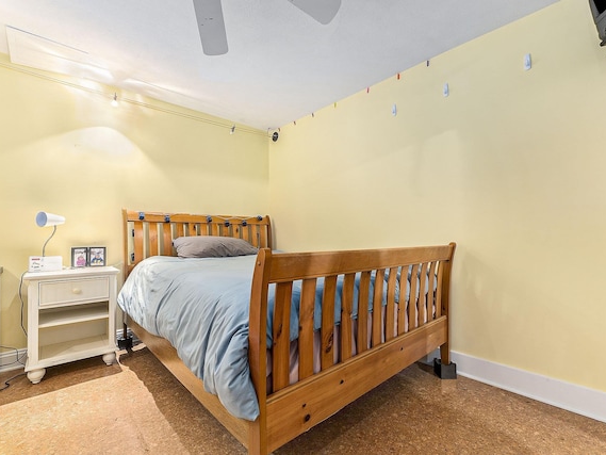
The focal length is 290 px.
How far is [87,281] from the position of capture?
2.22 m

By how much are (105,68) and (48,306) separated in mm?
1865

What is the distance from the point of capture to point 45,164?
2.38 metres

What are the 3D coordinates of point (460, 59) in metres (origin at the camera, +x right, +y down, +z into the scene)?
(1.15, -1.22, 2.05)

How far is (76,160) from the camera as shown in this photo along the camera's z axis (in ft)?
8.25

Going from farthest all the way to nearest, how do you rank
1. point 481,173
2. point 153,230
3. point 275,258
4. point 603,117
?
point 153,230 > point 481,173 > point 603,117 > point 275,258

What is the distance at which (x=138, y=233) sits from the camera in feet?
9.00

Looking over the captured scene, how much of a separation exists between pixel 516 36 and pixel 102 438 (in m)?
3.27

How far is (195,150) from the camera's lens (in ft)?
10.4

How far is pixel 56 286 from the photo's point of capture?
82.8 inches

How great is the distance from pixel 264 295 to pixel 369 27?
1.83 meters

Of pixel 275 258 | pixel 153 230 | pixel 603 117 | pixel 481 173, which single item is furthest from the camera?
pixel 153 230

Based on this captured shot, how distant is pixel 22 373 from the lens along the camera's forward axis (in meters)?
2.16

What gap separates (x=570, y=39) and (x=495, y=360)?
200cm

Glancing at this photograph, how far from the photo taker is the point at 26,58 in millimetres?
2231

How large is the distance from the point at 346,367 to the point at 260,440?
47 cm

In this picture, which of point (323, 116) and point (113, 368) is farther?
point (323, 116)

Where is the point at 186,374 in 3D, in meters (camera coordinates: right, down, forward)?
(-0.58, 0.74, 1.48)

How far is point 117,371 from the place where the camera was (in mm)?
2182

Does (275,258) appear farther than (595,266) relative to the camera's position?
No

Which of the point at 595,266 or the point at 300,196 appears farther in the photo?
the point at 300,196

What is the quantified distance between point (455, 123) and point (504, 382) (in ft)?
5.88

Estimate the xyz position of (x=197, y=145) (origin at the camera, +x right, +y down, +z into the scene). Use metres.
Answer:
(-1.14, -0.89, 3.18)
